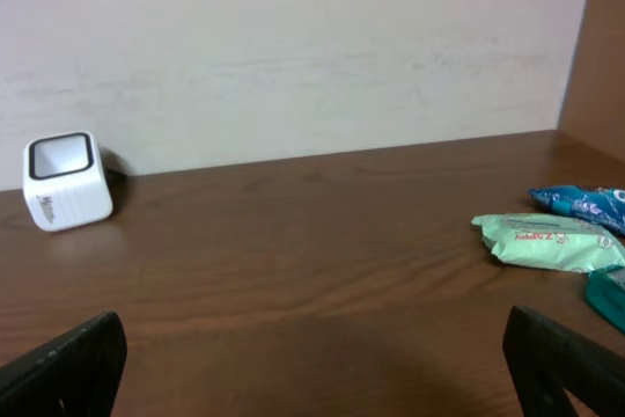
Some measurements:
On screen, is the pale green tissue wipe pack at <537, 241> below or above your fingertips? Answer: above
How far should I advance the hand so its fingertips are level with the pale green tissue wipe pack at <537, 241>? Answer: about 23.7 centimetres
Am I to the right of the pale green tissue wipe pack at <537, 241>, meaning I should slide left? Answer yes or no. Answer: no
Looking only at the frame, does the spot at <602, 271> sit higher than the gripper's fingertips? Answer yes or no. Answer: yes
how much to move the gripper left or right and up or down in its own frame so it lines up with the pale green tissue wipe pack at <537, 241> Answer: right by 21.4 centimetres, down by 10.5 centimetres
